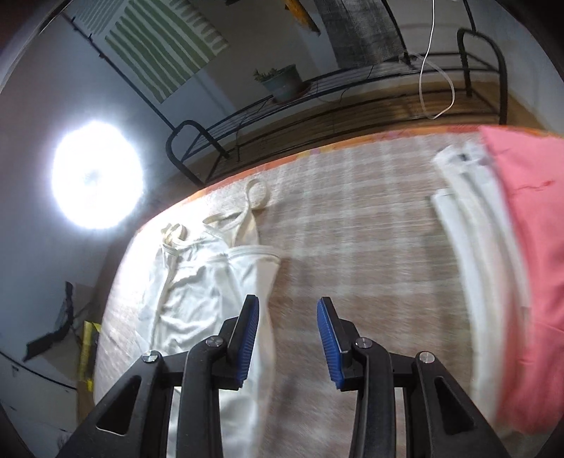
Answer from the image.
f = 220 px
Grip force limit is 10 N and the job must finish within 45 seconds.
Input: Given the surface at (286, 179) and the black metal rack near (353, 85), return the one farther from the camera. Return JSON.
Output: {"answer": "black metal rack near (353, 85)"}
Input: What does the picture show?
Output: A two-fingered gripper reaches over a checked cloth surface with a white strappy garment on the left and folded white and pink fabric on the right.
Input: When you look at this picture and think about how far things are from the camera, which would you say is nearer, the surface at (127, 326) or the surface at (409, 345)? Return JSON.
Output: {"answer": "surface at (409, 345)"}
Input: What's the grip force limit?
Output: The grip force limit is 10 N.
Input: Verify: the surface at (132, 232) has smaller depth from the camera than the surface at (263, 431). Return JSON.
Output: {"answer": false}
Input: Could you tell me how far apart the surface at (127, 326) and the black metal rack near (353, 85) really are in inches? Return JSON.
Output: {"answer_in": 36.5}
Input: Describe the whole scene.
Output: An open black gripper with blue tips is above a surface covered in a beige checked cloth, with a white strappy garment on the left and folded white and pink fabric on the right. Behind it is a black metal rack with a potted plant, and cloths hang at the back, one with green and white stripes. A bright round light glows on the left.
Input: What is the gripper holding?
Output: Nothing; it's open and empty.
